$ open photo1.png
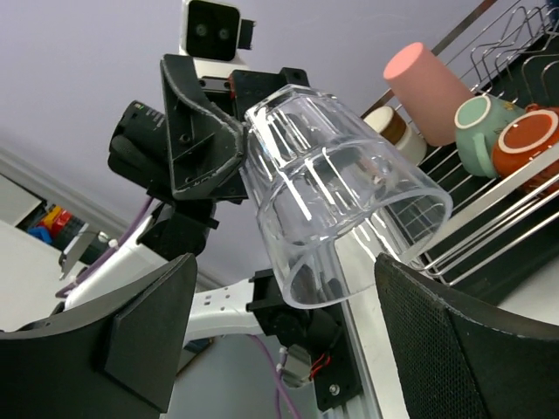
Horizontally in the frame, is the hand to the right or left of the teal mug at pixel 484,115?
left
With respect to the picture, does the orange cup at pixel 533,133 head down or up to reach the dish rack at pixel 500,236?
down
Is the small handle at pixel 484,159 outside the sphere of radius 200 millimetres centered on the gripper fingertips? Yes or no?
Yes.
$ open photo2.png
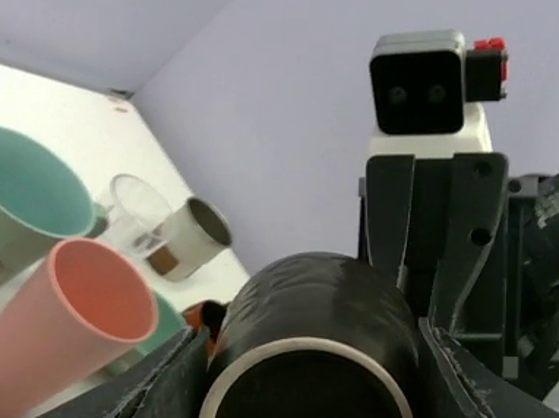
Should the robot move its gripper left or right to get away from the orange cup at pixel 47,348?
right
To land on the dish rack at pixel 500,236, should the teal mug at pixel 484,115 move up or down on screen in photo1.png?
down
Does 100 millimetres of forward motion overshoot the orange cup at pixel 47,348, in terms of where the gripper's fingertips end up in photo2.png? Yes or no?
No.
